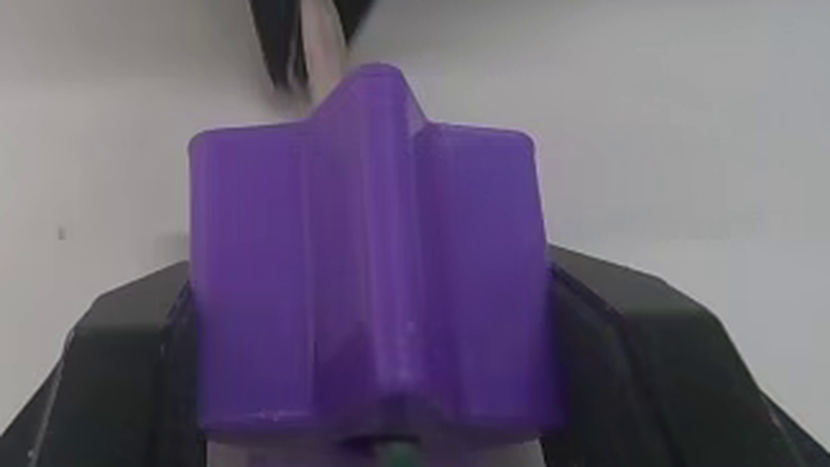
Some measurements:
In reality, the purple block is 3 cm wide.
